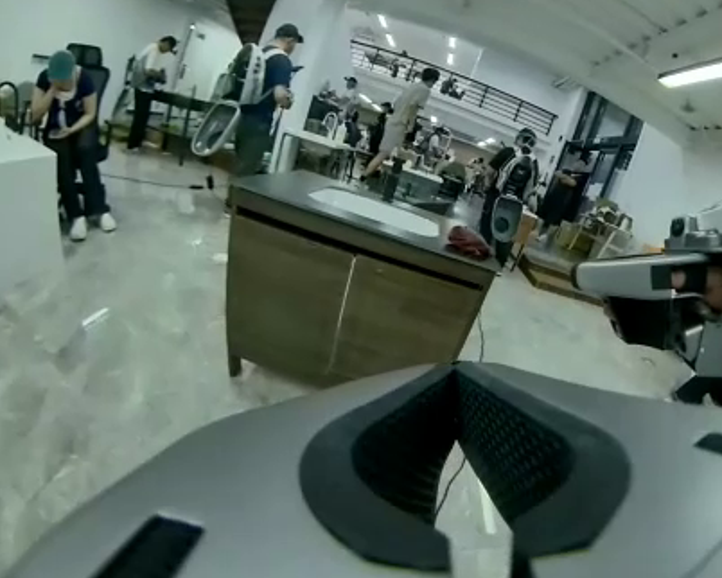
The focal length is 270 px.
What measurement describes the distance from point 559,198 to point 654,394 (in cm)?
376.8

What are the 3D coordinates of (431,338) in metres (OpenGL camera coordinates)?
(0.213, -0.159, -0.839)

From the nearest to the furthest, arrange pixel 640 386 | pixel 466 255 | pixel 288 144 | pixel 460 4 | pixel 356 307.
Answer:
pixel 466 255, pixel 356 307, pixel 640 386, pixel 460 4, pixel 288 144

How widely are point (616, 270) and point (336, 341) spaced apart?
84.7 centimetres

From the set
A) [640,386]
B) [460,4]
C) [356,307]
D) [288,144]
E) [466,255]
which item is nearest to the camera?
[466,255]

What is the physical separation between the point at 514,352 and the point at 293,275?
1498 millimetres

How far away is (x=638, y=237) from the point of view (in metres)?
2.693

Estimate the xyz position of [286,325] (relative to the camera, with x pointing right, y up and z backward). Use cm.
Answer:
(-24.5, -12.2, -94.3)

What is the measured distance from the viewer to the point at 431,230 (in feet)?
2.894

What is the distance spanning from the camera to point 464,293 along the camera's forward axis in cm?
74.4

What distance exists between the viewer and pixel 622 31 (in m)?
0.977

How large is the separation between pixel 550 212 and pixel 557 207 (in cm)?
16.9

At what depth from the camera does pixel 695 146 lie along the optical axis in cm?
150.7

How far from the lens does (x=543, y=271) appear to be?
2.866 meters

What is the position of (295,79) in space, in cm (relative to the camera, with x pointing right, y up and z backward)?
(-99.1, 250.1, -287.7)

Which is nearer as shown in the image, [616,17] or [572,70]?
[616,17]

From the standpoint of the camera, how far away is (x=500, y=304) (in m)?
2.186

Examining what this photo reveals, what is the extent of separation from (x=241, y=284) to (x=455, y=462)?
3.232ft

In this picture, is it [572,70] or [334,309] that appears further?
[572,70]

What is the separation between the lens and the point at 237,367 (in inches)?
45.16

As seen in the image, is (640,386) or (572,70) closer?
(640,386)

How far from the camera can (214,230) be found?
2.119 metres

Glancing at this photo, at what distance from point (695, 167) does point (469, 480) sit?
4.608 m
